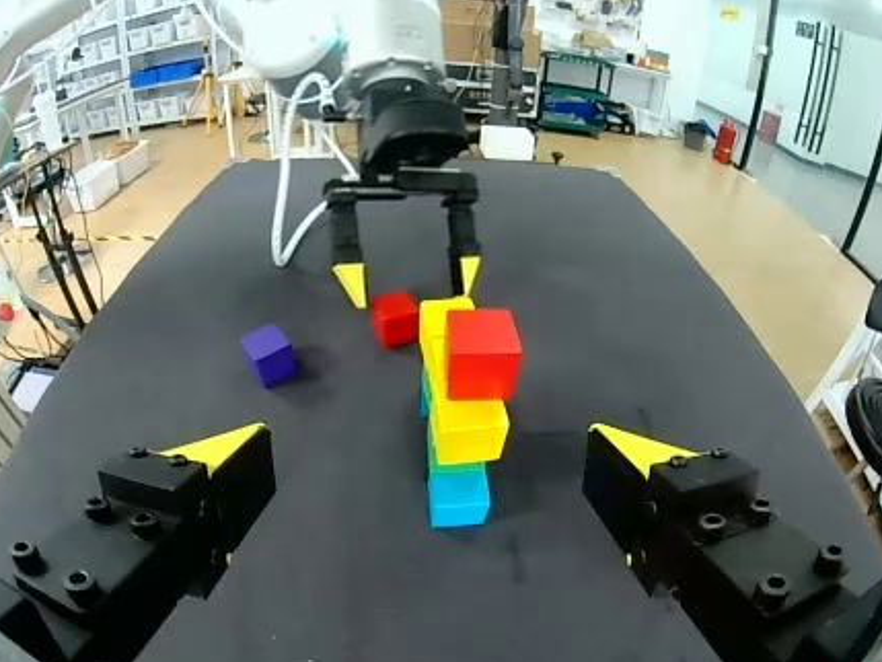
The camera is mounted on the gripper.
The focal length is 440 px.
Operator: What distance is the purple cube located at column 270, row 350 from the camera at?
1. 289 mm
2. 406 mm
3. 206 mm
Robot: 1. 289 mm
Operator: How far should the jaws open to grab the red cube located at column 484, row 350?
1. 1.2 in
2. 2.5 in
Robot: 1. 1.2 in
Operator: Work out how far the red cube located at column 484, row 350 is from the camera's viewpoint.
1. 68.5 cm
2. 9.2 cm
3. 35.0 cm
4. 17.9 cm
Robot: 4. 17.9 cm
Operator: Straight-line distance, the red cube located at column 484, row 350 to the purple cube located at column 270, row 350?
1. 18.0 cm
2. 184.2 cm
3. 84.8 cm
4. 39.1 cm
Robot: 1. 18.0 cm
